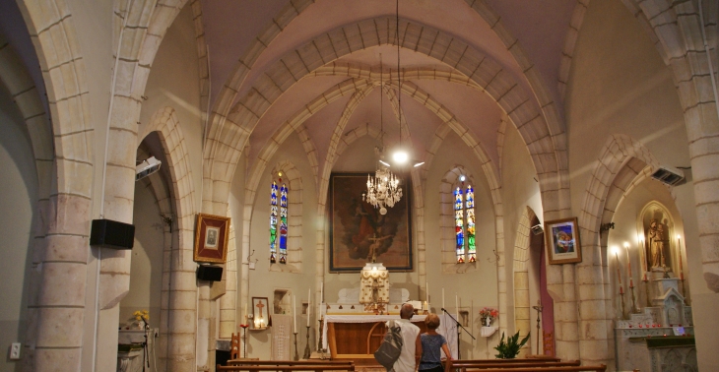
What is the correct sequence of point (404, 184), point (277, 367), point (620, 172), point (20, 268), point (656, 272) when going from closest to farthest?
point (20, 268)
point (277, 367)
point (620, 172)
point (656, 272)
point (404, 184)

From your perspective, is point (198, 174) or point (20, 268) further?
point (198, 174)

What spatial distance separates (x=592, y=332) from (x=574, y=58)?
13.7 ft

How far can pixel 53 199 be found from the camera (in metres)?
5.70

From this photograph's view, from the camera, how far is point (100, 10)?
6.24 m

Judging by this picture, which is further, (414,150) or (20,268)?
(414,150)

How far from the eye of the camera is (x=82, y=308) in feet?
18.7

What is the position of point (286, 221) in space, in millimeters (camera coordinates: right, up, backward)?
(-1808, -886, -16047)

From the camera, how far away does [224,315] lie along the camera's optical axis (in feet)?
42.7

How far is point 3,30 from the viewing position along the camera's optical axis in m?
5.87

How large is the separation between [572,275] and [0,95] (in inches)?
317

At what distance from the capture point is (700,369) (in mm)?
6902

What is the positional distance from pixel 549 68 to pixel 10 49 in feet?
25.2

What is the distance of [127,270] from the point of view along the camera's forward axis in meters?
6.30

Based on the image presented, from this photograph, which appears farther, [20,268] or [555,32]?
[555,32]

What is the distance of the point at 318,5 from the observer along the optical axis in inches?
417

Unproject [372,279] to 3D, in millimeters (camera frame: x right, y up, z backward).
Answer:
(301, -2129, -14742)

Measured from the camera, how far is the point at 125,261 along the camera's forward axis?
627 centimetres

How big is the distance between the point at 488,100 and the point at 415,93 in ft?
5.37

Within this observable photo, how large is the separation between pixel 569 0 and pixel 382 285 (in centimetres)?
762

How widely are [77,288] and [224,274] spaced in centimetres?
480

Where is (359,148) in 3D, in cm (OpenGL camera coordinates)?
(-1, 99, -1698)

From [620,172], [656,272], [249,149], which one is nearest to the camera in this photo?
[620,172]
